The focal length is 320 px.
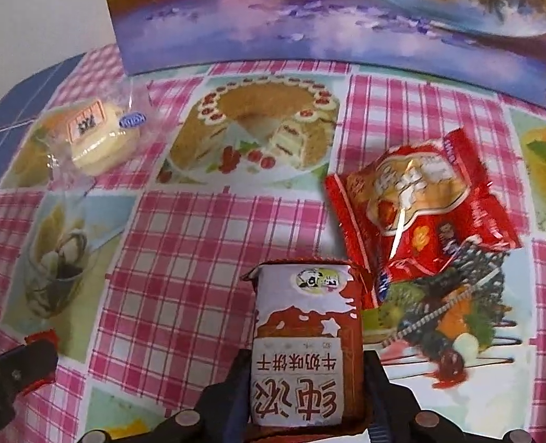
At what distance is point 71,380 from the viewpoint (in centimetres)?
15.2

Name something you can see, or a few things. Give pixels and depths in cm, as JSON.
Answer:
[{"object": "red snack bag", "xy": [417, 208], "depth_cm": 12.5}, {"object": "brown-and-white biscuit pack", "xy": [305, 349], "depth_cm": 10.1}]

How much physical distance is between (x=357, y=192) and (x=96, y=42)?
473 mm

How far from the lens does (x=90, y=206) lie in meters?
0.215

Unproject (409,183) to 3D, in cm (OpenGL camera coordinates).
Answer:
(5.7, 1.7, -12.6)

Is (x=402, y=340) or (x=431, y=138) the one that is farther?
(x=431, y=138)

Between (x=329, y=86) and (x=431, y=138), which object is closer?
(x=431, y=138)

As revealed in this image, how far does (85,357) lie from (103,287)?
0.045 meters

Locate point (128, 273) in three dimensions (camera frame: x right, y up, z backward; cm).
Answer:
(-8.8, -2.9, -17.9)

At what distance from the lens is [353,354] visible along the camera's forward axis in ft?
0.322

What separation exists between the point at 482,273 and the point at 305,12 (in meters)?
0.226

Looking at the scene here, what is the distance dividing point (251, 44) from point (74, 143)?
0.534 feet

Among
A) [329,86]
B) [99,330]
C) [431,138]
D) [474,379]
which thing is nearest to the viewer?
[474,379]

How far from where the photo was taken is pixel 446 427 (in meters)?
0.059

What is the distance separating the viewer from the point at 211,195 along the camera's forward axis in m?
0.194

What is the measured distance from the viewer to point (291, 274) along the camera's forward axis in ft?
0.393

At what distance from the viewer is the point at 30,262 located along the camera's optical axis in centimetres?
20.5

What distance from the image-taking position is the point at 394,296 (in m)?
0.145
